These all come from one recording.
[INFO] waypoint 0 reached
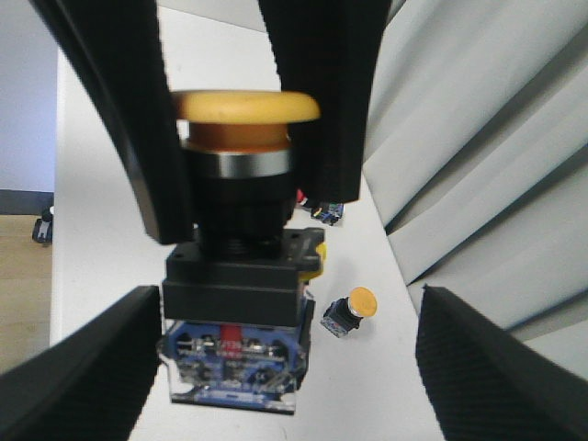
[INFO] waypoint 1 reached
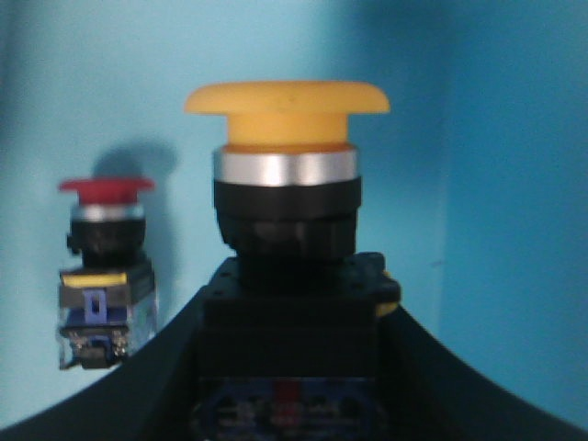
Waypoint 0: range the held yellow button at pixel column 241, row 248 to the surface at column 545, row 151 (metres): 0.48
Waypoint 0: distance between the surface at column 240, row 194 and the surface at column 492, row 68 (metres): 0.55
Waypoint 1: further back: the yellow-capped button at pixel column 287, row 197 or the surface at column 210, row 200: surface at column 210, row 200
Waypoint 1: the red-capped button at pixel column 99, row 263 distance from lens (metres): 0.19
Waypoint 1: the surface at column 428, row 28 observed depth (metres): 0.23
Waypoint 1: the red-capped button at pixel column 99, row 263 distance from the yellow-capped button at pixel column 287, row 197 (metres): 0.13
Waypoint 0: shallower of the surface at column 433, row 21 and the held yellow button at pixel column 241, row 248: held yellow button at pixel column 241, row 248
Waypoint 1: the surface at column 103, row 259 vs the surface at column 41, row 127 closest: surface at column 103, row 259
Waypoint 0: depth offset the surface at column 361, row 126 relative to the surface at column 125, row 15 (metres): 0.04
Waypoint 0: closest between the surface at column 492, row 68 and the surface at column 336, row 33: surface at column 336, row 33
